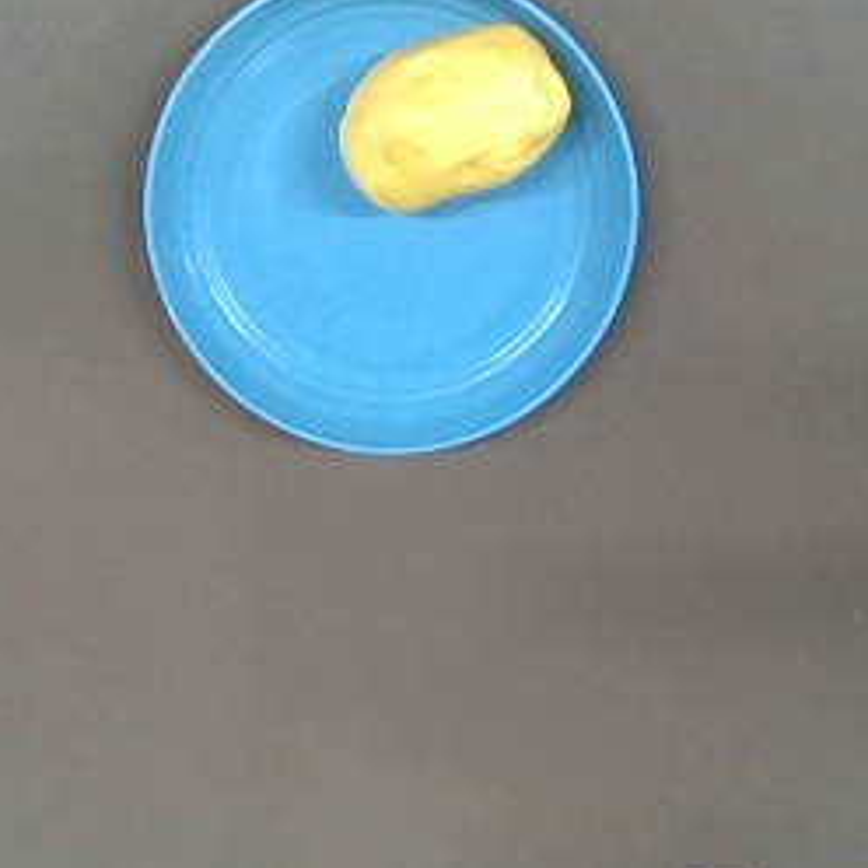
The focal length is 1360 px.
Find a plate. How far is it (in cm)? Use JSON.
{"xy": [344, 309], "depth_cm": 56.8}
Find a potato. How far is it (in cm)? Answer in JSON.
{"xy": [456, 120], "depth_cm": 50.6}
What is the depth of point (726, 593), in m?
0.600
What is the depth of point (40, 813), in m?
0.637
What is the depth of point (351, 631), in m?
0.610
